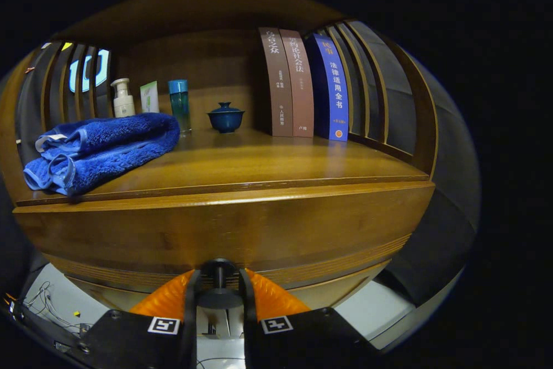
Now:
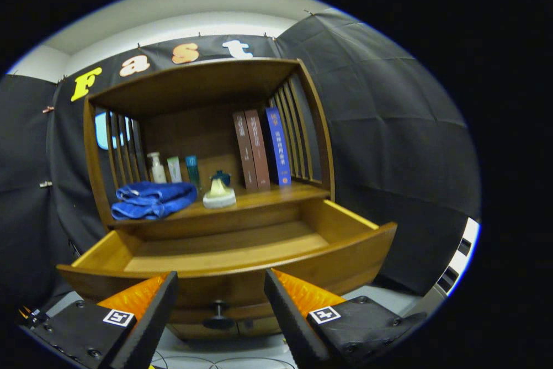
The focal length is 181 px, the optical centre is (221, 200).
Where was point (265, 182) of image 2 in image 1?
[305, 129]
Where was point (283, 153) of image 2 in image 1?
[341, 93]
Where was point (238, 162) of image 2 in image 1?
[254, 99]
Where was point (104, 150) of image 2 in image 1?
[72, 93]
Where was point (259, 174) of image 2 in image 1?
[297, 114]
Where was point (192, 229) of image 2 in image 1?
hidden
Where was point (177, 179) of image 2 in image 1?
[152, 114]
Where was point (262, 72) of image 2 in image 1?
out of view
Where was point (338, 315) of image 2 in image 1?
on the gripper
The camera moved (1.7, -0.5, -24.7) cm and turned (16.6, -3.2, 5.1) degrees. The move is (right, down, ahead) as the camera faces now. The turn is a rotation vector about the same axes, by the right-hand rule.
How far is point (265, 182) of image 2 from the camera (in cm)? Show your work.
Match in image 1: (305, 129)
Lens distortion: too large to triangulate
Depth by eye ≈ 53.1 cm
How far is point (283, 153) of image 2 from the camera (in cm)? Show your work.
Match in image 1: (341, 93)
Lens distortion: too large to triangulate
Depth by eye ≈ 48.8 cm
